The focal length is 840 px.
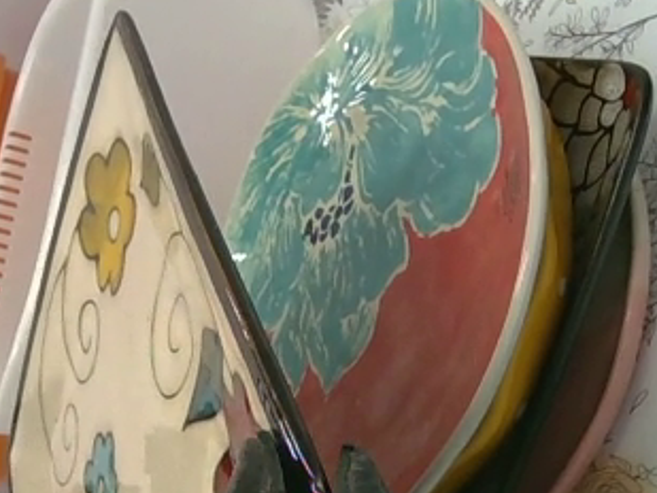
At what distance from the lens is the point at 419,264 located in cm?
29.3

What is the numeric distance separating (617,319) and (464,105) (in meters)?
0.09

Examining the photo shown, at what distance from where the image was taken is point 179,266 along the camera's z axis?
20.0 centimetres

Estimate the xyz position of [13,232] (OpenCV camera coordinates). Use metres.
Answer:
(-0.240, -0.010, 0.641)

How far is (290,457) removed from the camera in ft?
0.43

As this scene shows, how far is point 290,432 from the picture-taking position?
136 mm

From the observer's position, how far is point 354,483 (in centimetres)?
11.6

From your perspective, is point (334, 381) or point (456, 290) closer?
point (456, 290)

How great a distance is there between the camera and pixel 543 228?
8.92 inches

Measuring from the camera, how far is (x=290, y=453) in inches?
5.25

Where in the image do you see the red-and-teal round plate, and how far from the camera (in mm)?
[411,219], 306 mm

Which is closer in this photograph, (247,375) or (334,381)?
(247,375)

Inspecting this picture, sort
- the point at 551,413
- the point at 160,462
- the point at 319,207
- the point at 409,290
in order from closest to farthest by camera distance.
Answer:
the point at 160,462, the point at 551,413, the point at 409,290, the point at 319,207

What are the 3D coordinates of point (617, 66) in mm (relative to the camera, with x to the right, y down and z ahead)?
(85, -52, 254)

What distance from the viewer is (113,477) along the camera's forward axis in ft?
0.79

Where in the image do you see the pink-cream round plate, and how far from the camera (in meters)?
[628, 347], 0.253 meters

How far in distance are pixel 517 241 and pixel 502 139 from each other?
0.141ft

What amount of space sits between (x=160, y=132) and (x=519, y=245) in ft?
0.33

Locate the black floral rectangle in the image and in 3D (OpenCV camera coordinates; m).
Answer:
(592, 219), at (0.081, -0.008, 0.261)

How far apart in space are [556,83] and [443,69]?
4.1cm
